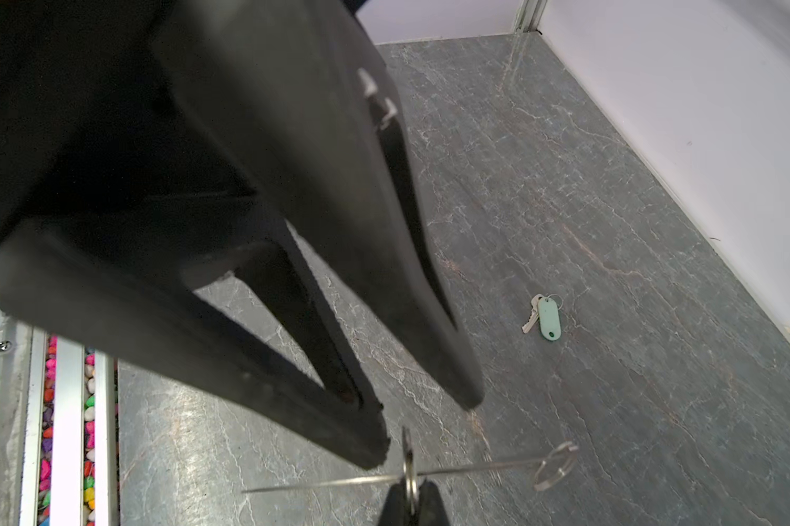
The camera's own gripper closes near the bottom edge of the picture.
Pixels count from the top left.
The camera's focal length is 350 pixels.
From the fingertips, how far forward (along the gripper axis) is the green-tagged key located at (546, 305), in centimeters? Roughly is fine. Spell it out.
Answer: Thirty centimetres.
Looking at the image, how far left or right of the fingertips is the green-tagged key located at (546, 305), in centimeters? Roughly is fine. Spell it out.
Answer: Right by sixteen centimetres.
